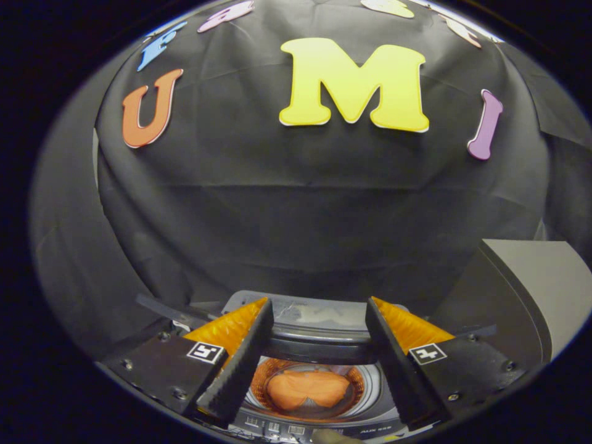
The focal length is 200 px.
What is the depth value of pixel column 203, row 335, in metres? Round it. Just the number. 0.08
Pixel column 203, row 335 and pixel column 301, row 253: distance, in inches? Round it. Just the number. 22
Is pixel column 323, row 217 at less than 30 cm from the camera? Nope.
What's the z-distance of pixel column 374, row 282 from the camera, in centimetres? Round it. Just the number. 70
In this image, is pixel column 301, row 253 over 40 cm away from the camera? Yep.
